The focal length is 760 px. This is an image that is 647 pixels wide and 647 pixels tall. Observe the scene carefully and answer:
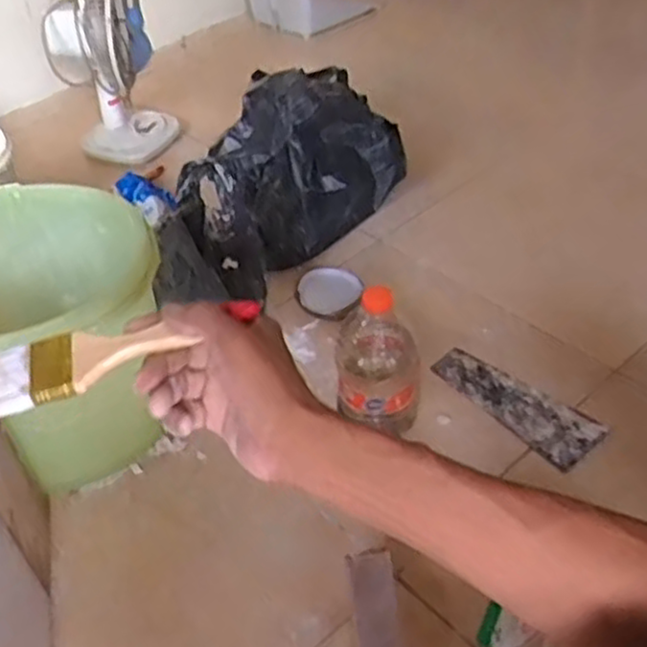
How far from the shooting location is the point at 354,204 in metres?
1.219

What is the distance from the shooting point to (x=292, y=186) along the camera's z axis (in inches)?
44.81

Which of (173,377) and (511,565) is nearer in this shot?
(511,565)

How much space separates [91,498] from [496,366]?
0.532 metres

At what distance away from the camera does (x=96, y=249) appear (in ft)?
2.972

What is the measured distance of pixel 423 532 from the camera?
0.418 meters

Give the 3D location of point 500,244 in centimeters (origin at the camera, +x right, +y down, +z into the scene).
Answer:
(31.7, -14.0, 139.3)

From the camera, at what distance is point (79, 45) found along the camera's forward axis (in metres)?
1.296

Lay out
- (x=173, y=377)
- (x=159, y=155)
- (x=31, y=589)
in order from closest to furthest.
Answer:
(x=173, y=377), (x=31, y=589), (x=159, y=155)

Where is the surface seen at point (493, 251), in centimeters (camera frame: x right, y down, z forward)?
(30.7, -13.0, 141.0)

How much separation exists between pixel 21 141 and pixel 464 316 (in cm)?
97.5

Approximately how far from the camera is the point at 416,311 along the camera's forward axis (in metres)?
1.035

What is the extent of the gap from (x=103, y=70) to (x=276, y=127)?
14.12 inches

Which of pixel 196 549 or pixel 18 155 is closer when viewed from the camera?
pixel 196 549

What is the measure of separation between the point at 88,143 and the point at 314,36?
0.664 meters

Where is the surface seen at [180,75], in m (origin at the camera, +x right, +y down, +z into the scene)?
(-0.347, -0.597, 1.824)

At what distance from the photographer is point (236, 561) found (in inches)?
30.72

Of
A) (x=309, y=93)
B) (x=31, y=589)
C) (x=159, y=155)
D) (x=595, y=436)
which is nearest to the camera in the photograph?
(x=31, y=589)

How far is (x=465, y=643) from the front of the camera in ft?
2.367

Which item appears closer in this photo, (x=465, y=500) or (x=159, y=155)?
(x=465, y=500)

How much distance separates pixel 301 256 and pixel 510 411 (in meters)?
0.399

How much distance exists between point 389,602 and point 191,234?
516 millimetres

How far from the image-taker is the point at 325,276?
1082mm
